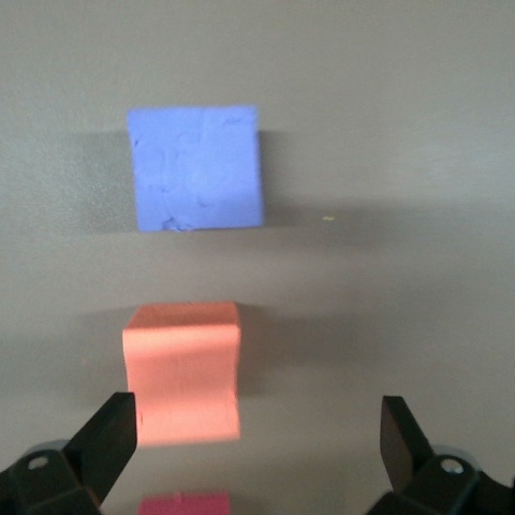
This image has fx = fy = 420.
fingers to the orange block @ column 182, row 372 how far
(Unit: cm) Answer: approximately 6.7 centimeters
